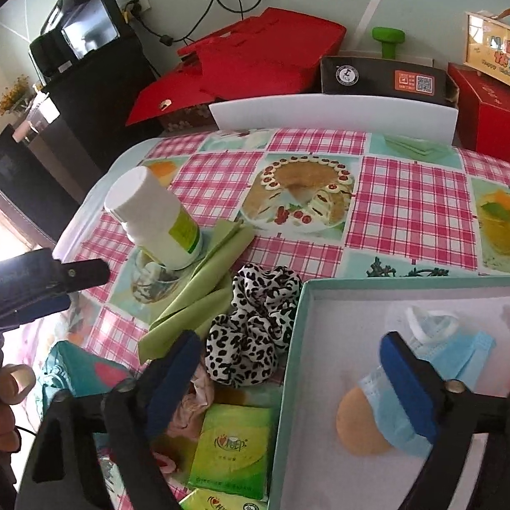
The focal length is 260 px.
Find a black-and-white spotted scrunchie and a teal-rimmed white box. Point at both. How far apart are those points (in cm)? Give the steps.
Black-and-white spotted scrunchie: at (247, 339), depth: about 15.8 cm
Teal-rimmed white box: at (386, 288), depth: about 17.0 cm
Gap in the image plane: about 10.0 cm
Depth gap = 17.0 - 15.8 = 1.2 cm
Straight-line distance = sqrt(gap in the image plane^2 + depth gap^2) = sqrt(10.0^2 + 1.2^2) = 10.1 cm
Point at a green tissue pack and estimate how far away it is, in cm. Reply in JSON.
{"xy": [231, 460], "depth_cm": 11.4}
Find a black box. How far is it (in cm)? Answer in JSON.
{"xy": [342, 74], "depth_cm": 27.6}
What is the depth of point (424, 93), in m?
0.26
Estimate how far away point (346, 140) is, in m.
0.28
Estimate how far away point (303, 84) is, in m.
0.31
